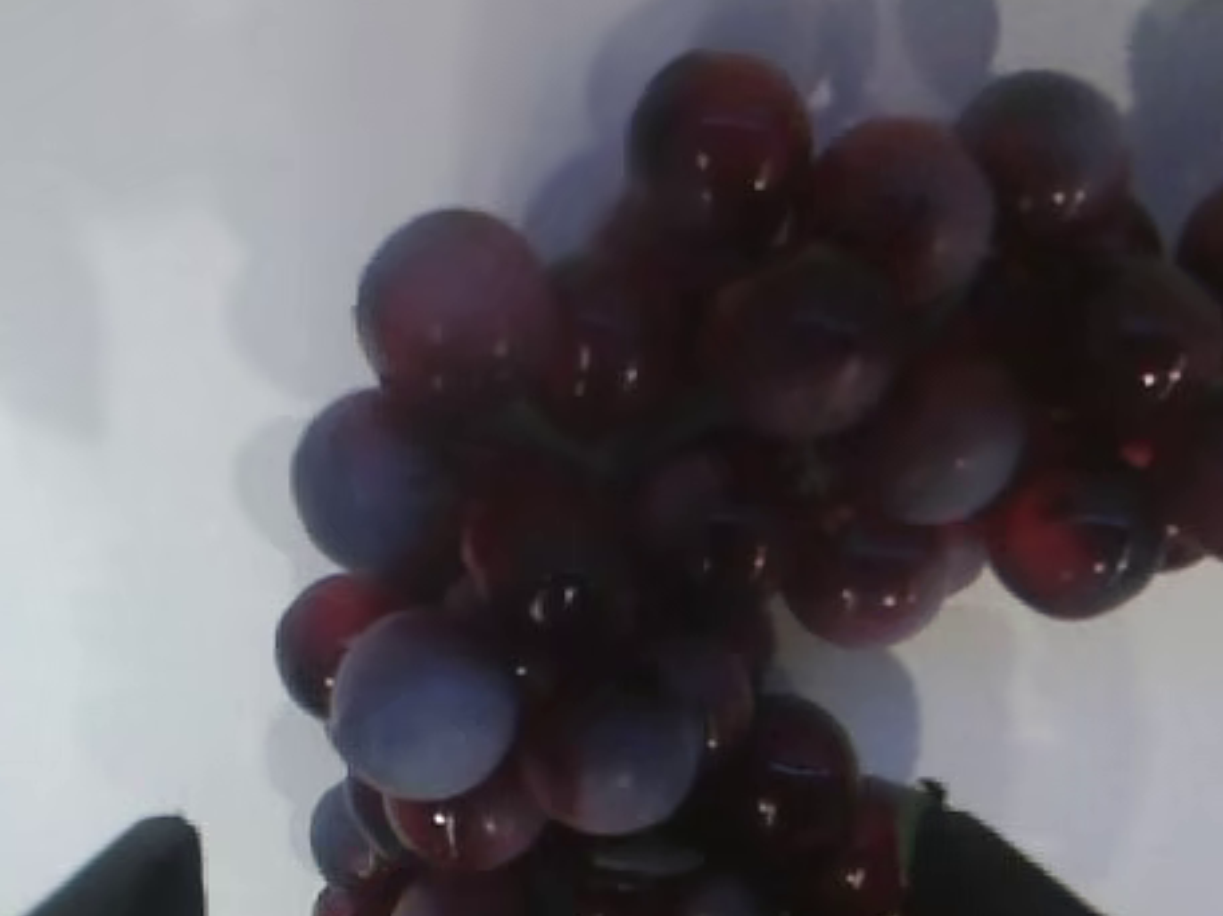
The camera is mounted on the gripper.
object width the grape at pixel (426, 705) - 2 centimetres
